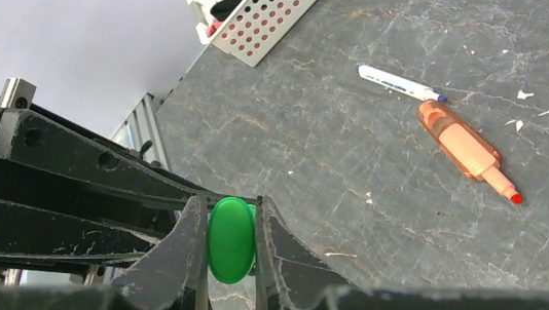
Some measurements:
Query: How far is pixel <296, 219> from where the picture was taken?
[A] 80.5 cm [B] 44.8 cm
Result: [B] 44.8 cm
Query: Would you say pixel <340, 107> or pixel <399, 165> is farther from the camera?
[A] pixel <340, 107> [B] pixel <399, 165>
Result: [A] pixel <340, 107>
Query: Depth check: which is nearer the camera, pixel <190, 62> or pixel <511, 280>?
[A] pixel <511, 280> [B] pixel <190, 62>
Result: [A] pixel <511, 280>
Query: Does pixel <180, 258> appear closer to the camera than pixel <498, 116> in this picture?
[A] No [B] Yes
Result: [B] Yes
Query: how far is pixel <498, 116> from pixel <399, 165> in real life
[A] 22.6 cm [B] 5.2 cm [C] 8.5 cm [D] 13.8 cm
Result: [C] 8.5 cm
